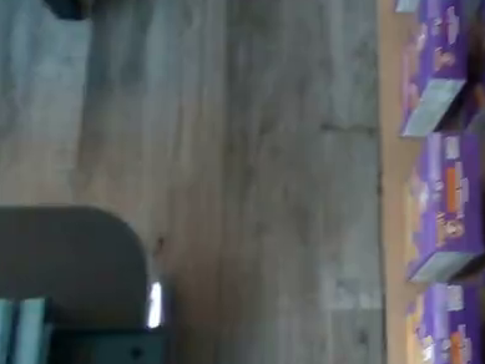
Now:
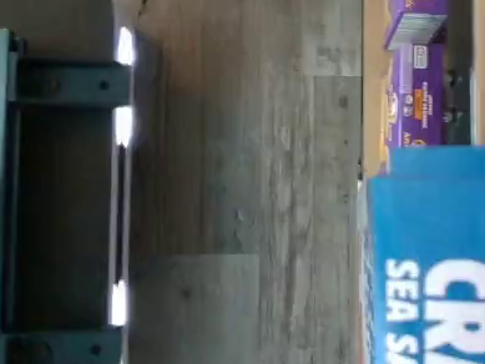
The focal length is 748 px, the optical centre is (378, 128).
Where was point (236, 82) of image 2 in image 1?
[253, 321]
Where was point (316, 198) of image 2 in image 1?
out of view
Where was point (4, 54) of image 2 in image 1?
[38, 326]
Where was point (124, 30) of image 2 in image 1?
[154, 287]
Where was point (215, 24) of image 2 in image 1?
[232, 260]
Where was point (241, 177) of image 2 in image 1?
out of view
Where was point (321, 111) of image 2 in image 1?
[341, 349]
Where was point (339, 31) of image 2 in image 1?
[358, 263]
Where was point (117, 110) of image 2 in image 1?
out of view
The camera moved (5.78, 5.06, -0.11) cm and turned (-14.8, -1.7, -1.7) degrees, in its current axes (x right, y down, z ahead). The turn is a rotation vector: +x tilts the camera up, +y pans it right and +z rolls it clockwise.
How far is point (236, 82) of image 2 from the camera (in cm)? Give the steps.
Match in image 1: (253, 321)
Lens distortion: small
Corrected for the turn = (253, 321) rotated by (14.8, 1.7, 1.7) degrees = (277, 120)
Disparity in x = 277 - 236 = 41 px
Pixels from centre = 277 - 378 = -101 px
Depth = (focal length · move right - pixels from centre · move ahead) / disparity = (748 · 5.78 - (-101) · (-0.11)) / 41 = (4323.44 - 11.11) / 41 = 4312.33 / 41 = 105.2 cm
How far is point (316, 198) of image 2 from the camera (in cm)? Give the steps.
Match in image 1: out of view, so can't triangulate
Depth by eye ≈ 103.9 cm
